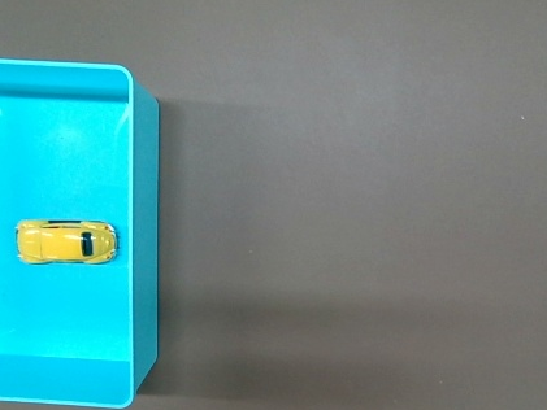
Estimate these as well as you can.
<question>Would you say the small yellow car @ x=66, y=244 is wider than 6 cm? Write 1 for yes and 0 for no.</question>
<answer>0</answer>
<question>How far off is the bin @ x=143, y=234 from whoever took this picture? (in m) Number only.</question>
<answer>0.504</answer>
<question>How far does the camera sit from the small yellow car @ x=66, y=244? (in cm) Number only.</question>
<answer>53.2</answer>
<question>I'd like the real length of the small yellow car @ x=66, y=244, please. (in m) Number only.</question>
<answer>0.104</answer>
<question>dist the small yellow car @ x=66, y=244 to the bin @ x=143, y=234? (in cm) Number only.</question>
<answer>9.6</answer>
